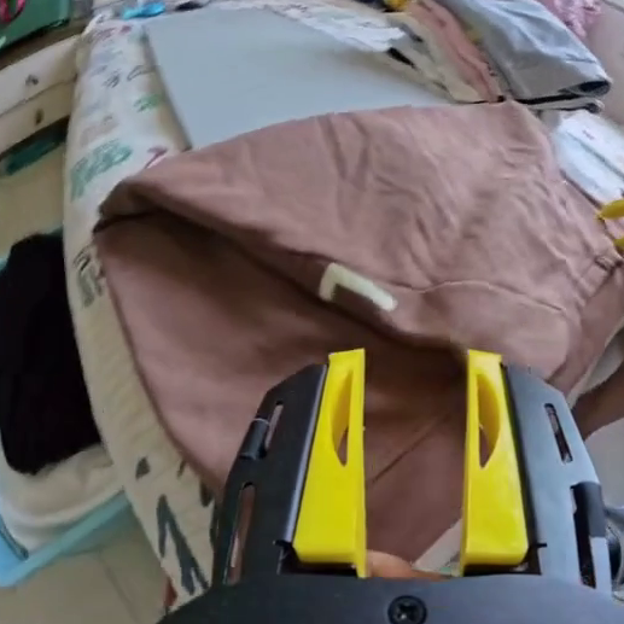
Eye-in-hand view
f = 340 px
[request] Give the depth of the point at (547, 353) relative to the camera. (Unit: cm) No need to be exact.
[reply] That's 20 cm.
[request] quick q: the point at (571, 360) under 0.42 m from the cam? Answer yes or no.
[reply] Yes
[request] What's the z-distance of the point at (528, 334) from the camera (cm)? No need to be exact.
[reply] Maybe 20 cm.
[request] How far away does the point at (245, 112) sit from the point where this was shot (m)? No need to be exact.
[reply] Estimated at 0.43 m.
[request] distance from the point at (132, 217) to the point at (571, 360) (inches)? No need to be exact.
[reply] Best guess: 16 in.
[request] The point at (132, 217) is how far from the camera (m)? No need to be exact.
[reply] Maybe 0.29 m.
